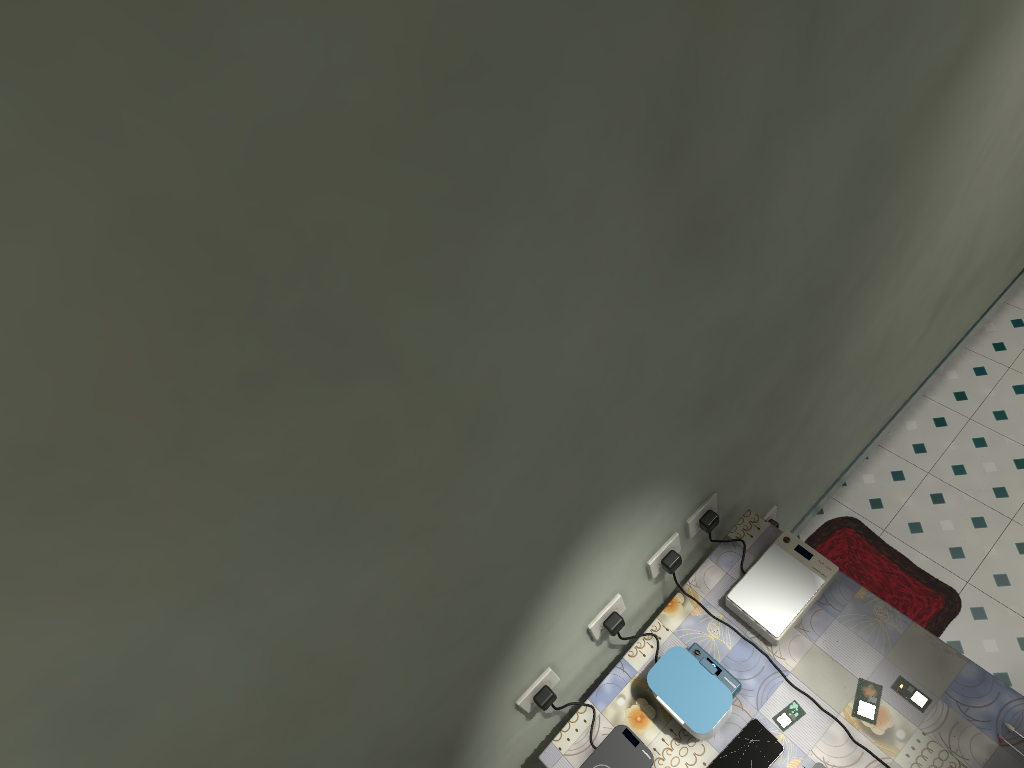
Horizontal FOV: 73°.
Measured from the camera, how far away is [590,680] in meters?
1.463

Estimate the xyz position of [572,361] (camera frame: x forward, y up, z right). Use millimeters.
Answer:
(750, 24, 65)

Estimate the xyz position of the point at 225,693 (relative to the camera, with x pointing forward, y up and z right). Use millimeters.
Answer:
(650, -290, -268)

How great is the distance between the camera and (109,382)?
415 mm

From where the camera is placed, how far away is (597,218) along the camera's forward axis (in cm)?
64.7

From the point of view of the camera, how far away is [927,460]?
2166 mm

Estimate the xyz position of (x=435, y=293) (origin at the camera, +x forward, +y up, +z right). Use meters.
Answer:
(0.558, 0.073, -0.061)

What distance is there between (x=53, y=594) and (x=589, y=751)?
109.6 cm

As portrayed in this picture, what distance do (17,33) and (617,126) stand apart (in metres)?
0.431

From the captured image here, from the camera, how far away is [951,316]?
197.7 centimetres

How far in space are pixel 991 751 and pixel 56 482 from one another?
1.412 m

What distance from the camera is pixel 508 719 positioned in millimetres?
1240

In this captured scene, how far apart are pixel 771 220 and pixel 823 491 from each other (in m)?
1.431

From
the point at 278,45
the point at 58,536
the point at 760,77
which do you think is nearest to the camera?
the point at 278,45

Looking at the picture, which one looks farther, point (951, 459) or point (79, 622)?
point (951, 459)

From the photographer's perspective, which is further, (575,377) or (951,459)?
(951,459)

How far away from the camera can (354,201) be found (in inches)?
18.20

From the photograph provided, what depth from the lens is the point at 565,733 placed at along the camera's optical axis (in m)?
1.329

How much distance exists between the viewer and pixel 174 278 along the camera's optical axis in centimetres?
40.8

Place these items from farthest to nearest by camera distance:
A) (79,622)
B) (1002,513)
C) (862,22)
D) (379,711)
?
1. (1002,513)
2. (379,711)
3. (862,22)
4. (79,622)

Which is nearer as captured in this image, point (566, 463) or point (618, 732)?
point (566, 463)

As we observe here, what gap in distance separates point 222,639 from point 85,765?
14.0 centimetres

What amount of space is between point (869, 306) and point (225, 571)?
1.289m
